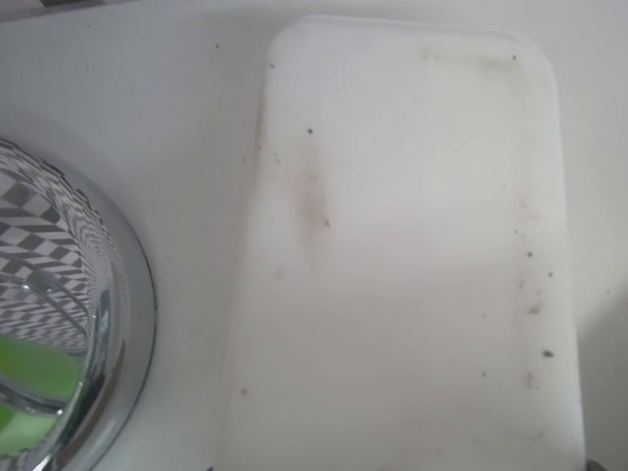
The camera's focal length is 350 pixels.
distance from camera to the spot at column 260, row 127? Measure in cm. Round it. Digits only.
10

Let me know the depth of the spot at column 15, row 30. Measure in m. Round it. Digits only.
0.21

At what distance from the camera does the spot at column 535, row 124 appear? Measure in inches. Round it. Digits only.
4

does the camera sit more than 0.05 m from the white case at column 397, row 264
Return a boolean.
true

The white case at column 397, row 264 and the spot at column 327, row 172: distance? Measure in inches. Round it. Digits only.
1

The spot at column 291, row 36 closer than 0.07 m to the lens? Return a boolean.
false

